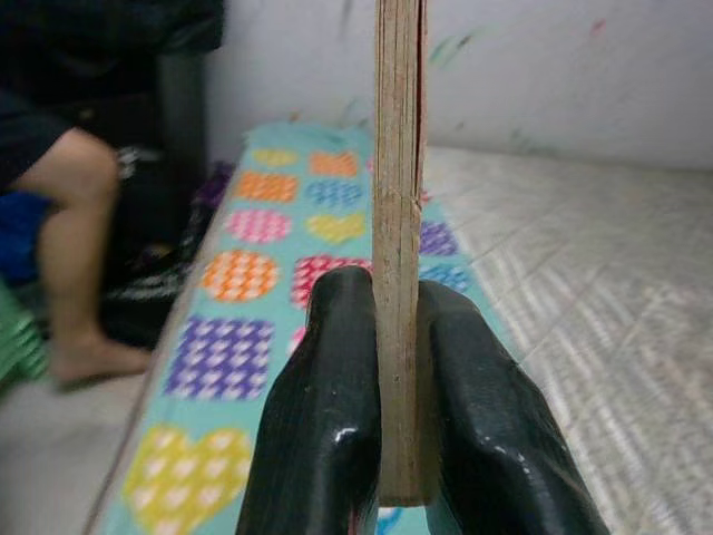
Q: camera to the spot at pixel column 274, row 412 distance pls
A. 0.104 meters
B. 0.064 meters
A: B.
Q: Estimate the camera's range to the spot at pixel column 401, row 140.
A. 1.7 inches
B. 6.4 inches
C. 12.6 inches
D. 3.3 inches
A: D.
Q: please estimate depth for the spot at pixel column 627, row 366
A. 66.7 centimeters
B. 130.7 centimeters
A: A.
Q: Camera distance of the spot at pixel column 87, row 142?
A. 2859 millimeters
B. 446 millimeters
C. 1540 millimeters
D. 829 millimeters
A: D.
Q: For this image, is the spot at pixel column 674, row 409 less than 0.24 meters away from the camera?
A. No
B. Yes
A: A.
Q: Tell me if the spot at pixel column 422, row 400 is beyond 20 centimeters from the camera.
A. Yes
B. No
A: B.
